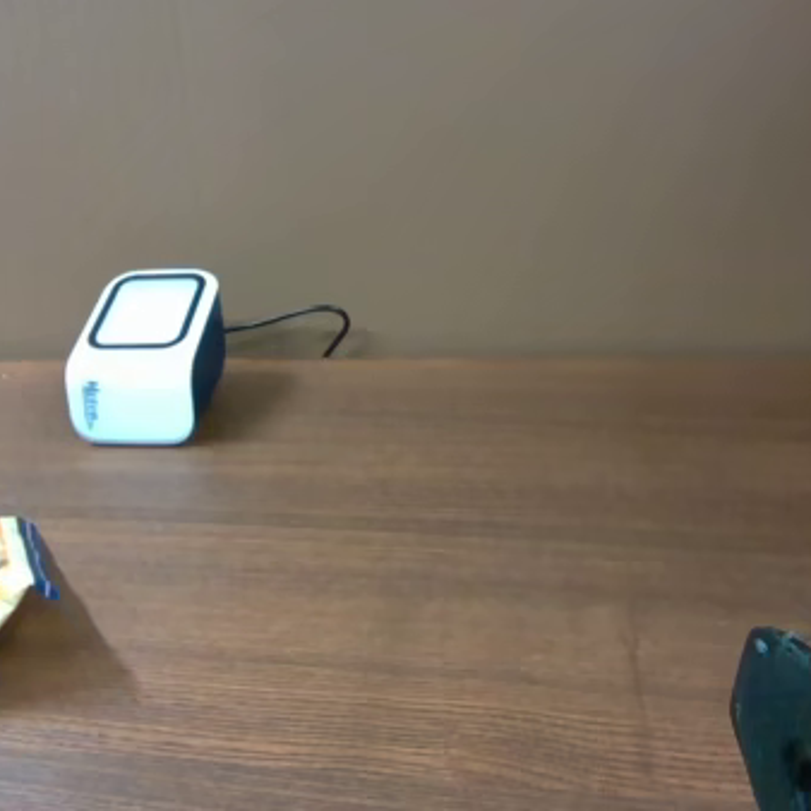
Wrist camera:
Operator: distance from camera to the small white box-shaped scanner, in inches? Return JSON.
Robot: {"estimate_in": 20.2}
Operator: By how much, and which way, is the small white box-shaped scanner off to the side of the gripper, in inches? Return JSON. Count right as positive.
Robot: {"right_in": -5.7}
